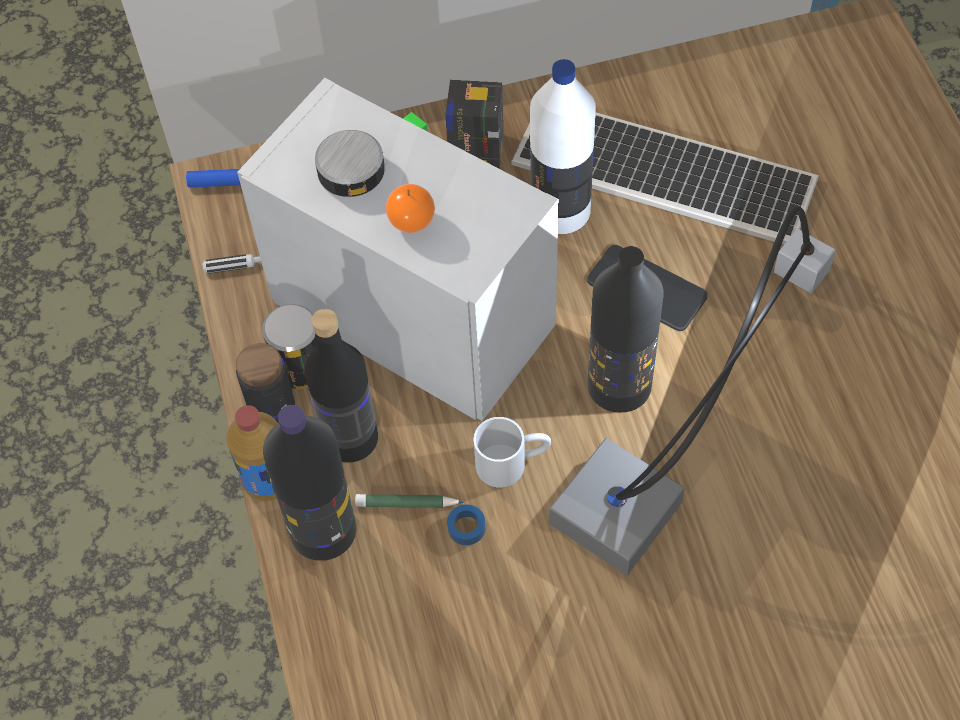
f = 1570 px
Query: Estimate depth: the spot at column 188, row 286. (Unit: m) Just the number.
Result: 3.28
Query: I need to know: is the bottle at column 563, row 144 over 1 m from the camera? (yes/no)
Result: yes
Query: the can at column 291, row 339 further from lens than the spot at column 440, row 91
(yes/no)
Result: no
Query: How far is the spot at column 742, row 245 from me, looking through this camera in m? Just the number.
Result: 2.26
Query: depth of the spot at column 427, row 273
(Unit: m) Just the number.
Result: 1.89
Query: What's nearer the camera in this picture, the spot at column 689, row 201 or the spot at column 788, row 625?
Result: spot at column 788, row 625
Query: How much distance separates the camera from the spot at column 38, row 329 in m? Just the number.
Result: 3.24
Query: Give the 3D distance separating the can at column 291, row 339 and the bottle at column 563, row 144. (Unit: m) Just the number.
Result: 0.45
